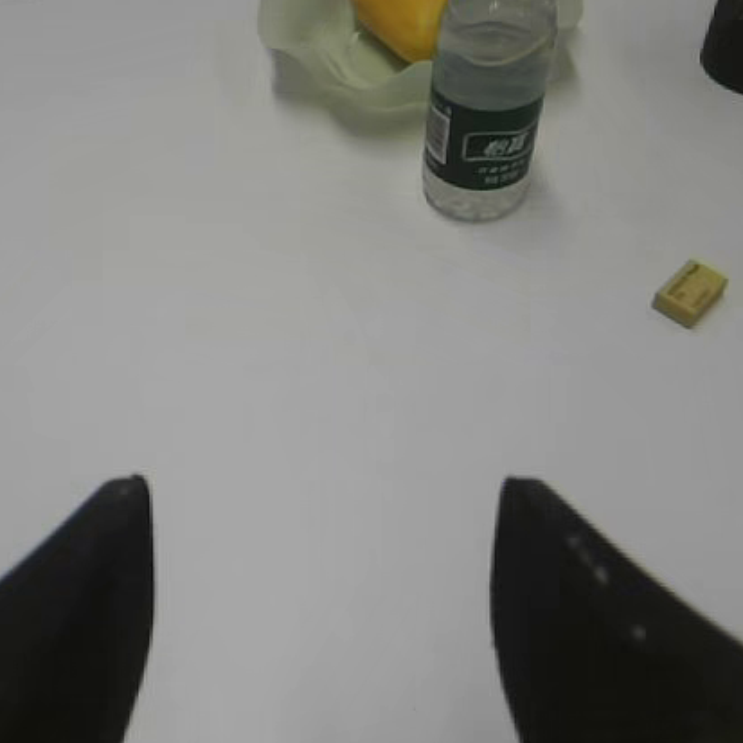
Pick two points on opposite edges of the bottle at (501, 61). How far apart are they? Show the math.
Physical span ≈ 5.4 cm
Edges: (437, 50), (547, 70)
Span in pixels = √((547 - 437)² + (70 - 50)²) = 112 px
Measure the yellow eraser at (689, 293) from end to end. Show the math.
Physical span ≈ 3.3 cm
Edges: (669, 316), (711, 269)
Span in pixels = √((711 - 669)² + (316 - 269)²) = 63 px
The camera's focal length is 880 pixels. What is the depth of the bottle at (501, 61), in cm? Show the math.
Depth = focal length × physical span / span in pixels = 880 × 5.4 / 112 = 42.4 cm
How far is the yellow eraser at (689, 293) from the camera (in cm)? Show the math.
Depth = focal length × physical span / span in pixels = 880 × 3.3 / 63 = 46.1 cm
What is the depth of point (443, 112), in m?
0.452
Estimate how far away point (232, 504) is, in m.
0.390
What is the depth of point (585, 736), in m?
0.086
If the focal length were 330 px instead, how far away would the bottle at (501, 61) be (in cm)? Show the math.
Depth = focal length × physical span / span in pixels = 330 × 5.4 / 112 = 15.9 cm
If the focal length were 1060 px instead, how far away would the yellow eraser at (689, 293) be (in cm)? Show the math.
Depth = focal length × physical span / span in pixels = 1060 × 3.3 / 63 = 55.5 cm
